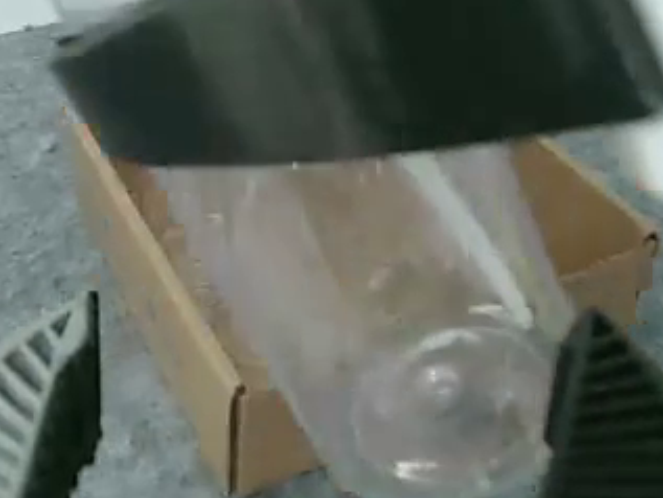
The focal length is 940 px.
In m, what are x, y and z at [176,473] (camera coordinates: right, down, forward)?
(-0.044, 0.064, 0.274)

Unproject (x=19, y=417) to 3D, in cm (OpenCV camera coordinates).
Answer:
(-3.3, 1.8, 9.9)

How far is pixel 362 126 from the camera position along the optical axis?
0.259ft

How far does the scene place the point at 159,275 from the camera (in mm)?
274

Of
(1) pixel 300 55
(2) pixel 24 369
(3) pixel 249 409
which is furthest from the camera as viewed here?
(3) pixel 249 409

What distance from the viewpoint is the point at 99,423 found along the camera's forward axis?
120 millimetres

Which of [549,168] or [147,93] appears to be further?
[549,168]

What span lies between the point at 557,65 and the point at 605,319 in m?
0.063

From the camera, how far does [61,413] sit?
10.4 cm

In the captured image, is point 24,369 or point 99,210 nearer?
point 24,369

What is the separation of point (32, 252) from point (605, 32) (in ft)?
0.963

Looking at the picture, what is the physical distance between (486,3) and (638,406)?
0.182ft

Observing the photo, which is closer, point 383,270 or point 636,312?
point 383,270

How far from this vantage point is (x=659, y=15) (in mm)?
68

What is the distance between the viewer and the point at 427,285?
12.8 cm

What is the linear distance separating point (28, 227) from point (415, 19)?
295 mm

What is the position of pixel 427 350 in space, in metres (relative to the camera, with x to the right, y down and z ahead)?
(0.013, 0.014, 0.132)

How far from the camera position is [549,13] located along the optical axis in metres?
0.069

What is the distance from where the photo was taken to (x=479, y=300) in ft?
0.432

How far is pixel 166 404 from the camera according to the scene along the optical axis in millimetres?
290

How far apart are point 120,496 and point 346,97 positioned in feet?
0.707

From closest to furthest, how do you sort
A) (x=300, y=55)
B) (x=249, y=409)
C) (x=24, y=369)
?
(x=300, y=55), (x=24, y=369), (x=249, y=409)

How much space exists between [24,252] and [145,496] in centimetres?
11.0
